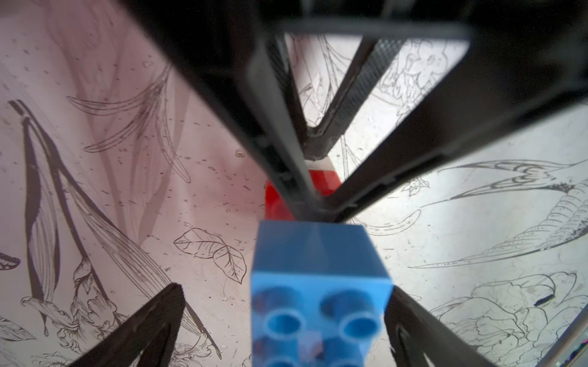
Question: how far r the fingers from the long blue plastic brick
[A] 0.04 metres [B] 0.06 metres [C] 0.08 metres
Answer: [B] 0.06 metres

